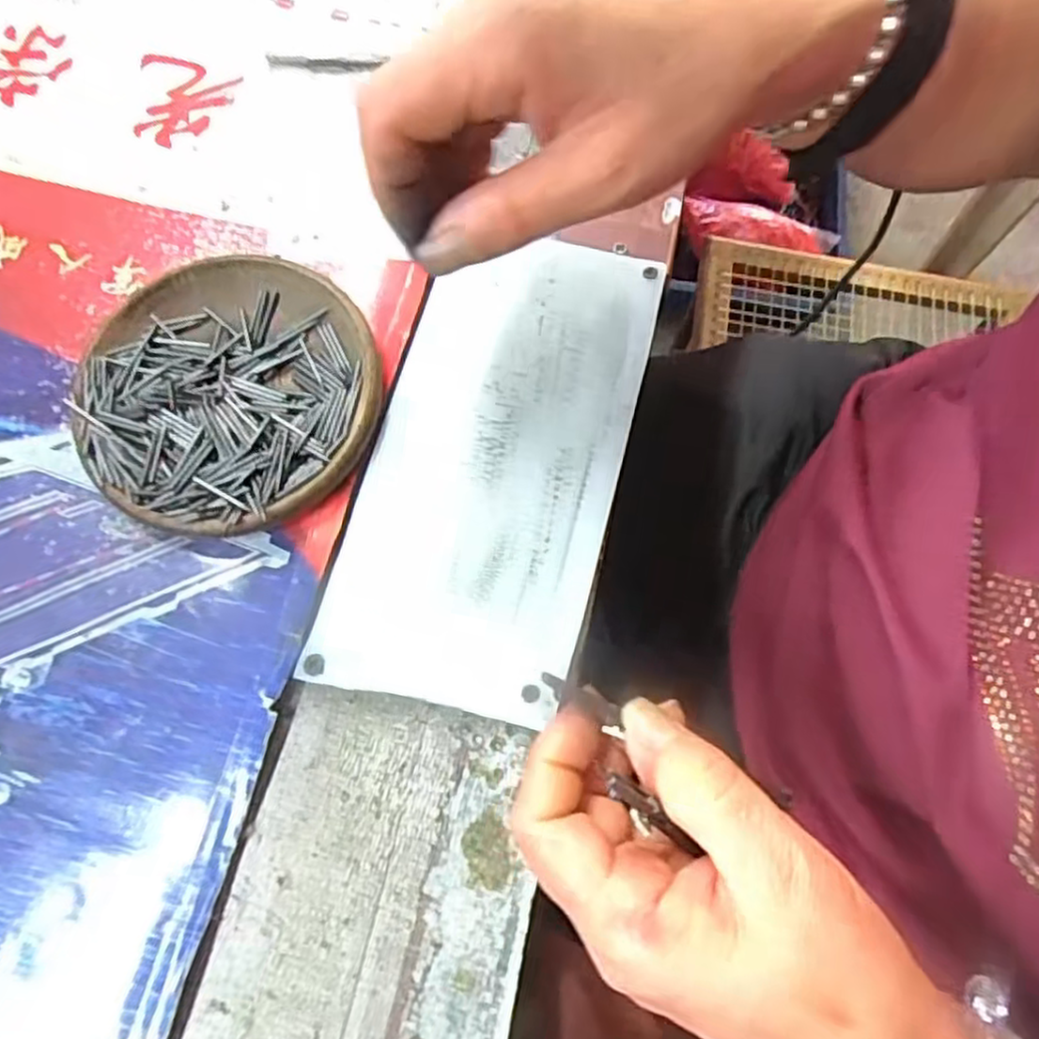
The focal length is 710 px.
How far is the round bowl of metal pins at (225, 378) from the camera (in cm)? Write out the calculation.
Edge pixels: (71, 395), (384, 395)
Real span ~ 12.1 cm
Apparent span = 384 - 71 = 313 px
Depth = focal length * real span / apparent span = 710 * 12.1 / 313 = 27.4 cm
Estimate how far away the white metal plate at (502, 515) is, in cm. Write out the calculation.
Edge pixels: (542, 240), (424, 701)
Real span ~ 18.3 cm
Apparent span = sqrt((542 - 424)**2 + (701 - 240)**2) = 476 px
Depth = focal length * real span / apparent span = 710 * 18.3 / 476 = 27.3 cm
